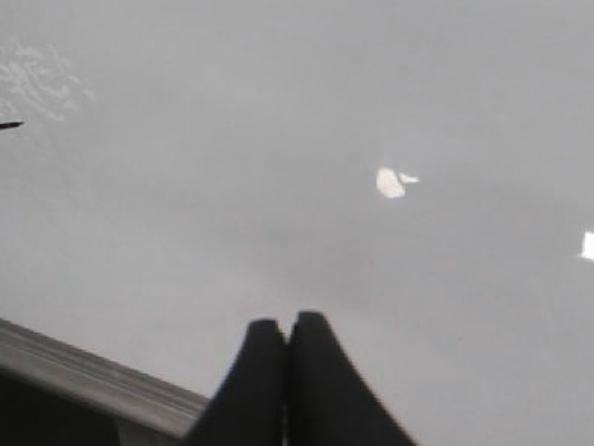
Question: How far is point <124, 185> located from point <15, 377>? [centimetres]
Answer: 9.4

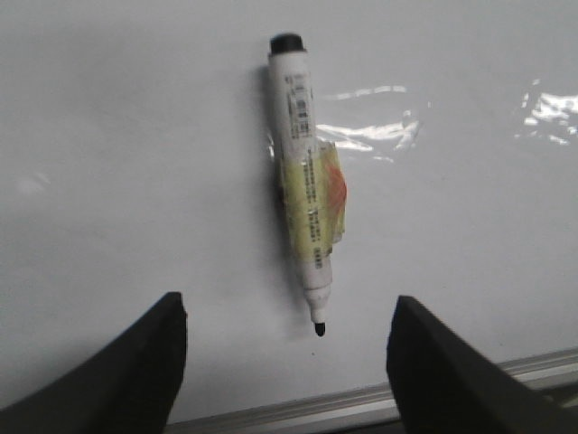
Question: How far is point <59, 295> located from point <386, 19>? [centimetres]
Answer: 19.1

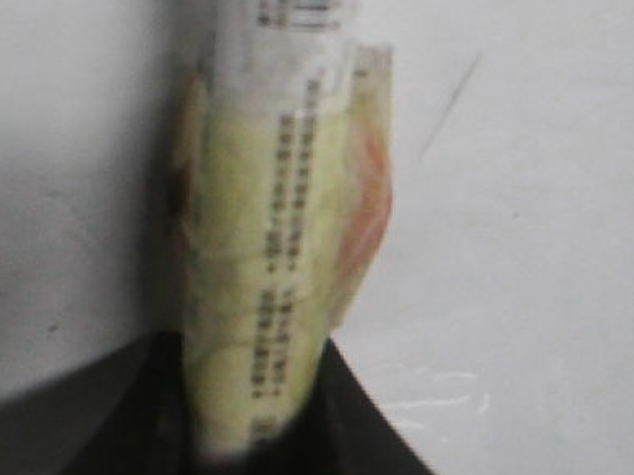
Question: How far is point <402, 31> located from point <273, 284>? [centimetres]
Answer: 4.1

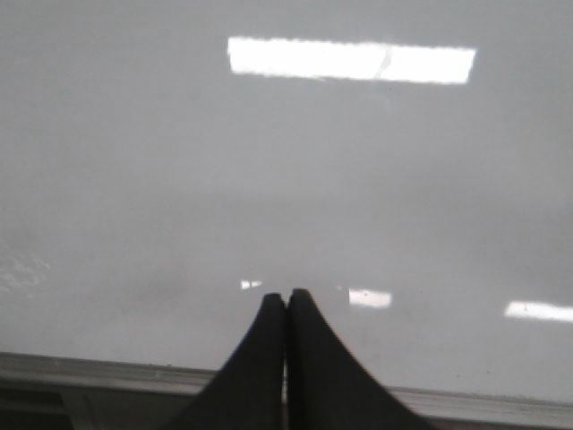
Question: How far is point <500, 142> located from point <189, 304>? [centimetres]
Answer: 25.7

